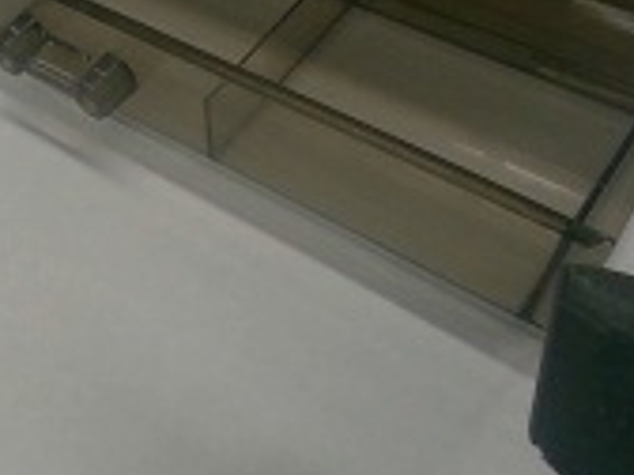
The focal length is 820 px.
Input: If I'm looking through this camera, how far away is pixel (1, 427) in centimeters?
Output: around 14.1 centimetres
Input: Work out how far pixel (50, 118) is from pixel (432, 416). I need it in centimeters.
Output: around 10.9 centimetres
Input: What is the depth value of pixel (149, 412) in centimeters?
Output: around 14.6 centimetres
Input: Estimate the camera's range to pixel (337, 65). I need it in centimeters.
Output: around 20.3 centimetres
